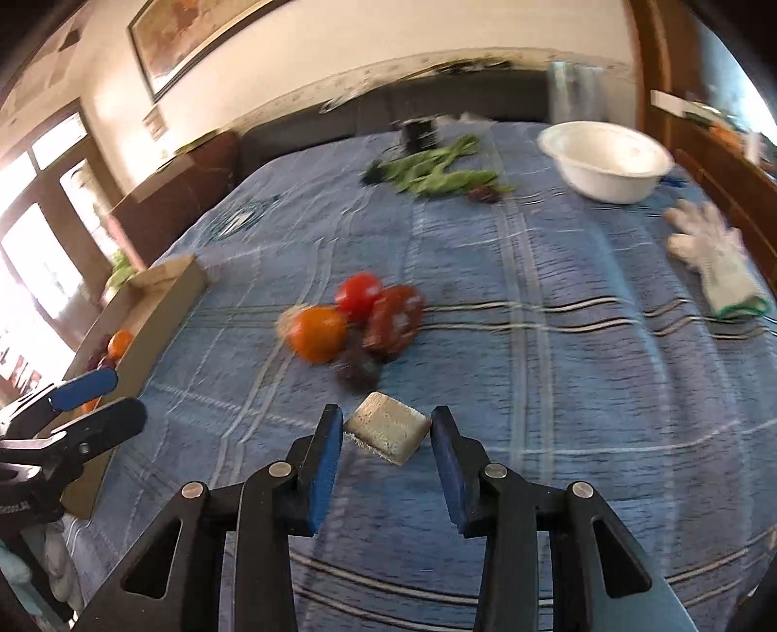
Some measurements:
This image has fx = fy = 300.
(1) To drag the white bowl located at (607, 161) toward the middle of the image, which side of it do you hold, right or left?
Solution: left
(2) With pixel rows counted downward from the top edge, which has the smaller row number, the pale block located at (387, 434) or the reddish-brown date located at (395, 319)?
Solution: the reddish-brown date
